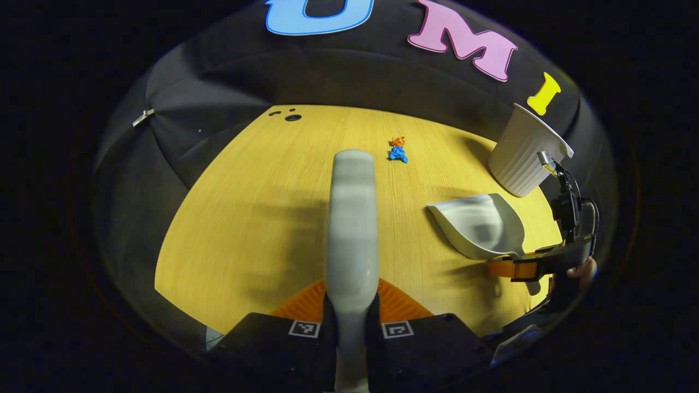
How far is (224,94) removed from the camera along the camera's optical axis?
425 millimetres

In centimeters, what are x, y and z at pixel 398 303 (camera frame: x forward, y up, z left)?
(9.3, -7.7, -3.3)

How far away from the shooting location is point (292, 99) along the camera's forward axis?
536mm

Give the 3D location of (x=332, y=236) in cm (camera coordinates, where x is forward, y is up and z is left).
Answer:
(11.3, -2.7, 1.1)

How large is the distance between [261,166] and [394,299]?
0.370 m

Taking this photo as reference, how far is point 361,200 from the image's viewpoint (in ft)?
0.411

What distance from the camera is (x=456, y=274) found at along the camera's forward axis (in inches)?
8.82

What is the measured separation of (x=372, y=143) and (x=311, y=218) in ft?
0.889

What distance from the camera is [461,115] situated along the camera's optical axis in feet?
1.634

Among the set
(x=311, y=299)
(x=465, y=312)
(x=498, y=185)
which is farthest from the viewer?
(x=498, y=185)

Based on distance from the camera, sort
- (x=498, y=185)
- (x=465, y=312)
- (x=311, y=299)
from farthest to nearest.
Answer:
1. (x=498, y=185)
2. (x=465, y=312)
3. (x=311, y=299)

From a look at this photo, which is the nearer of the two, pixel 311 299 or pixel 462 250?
pixel 311 299

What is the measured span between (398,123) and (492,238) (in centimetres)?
47.7

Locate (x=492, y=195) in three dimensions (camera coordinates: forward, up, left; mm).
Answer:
(316, 14, -347)

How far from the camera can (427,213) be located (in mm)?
297

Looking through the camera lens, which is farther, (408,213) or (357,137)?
(357,137)

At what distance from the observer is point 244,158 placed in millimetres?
365

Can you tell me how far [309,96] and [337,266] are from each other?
655mm

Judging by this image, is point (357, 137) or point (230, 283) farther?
point (357, 137)

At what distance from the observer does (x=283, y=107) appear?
22.21 inches

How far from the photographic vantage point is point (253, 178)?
1.053ft

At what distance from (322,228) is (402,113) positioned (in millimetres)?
561

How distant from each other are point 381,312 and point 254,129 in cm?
59.6
